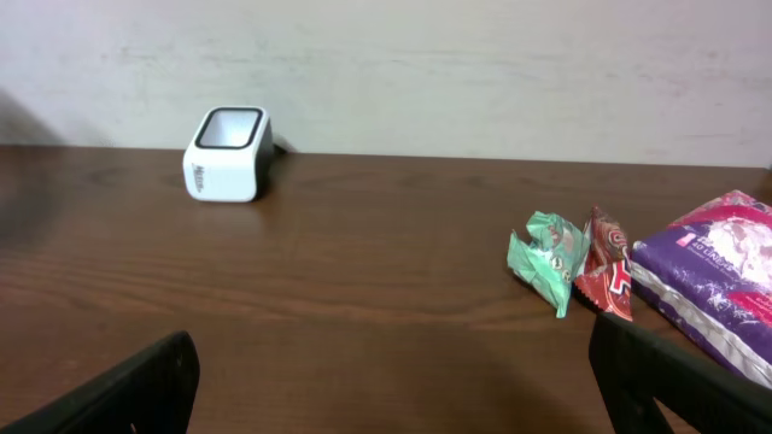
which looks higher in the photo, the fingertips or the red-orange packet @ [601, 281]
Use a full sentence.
The red-orange packet @ [601, 281] is higher in the photo.
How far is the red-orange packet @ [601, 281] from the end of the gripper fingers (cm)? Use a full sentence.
The straight-line distance between the gripper tips and the red-orange packet @ [601, 281] is 27.9 centimeters.
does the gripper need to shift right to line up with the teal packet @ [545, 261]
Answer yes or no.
Yes
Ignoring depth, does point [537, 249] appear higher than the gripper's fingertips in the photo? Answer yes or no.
Yes.
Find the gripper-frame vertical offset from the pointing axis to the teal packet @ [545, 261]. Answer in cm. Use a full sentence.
In the gripper frame, the vertical correction needed to align with the teal packet @ [545, 261] is 9.9 centimeters down.
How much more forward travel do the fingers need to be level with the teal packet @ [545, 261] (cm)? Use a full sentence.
The fingertips would come level with the teal packet @ [545, 261] after a forward move of 21.0 centimeters.
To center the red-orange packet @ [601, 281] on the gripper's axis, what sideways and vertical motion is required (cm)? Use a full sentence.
To line the gripper up with the red-orange packet @ [601, 281] in its own frame, it should move 17.4 centimeters to the right and 10.6 centimeters down.
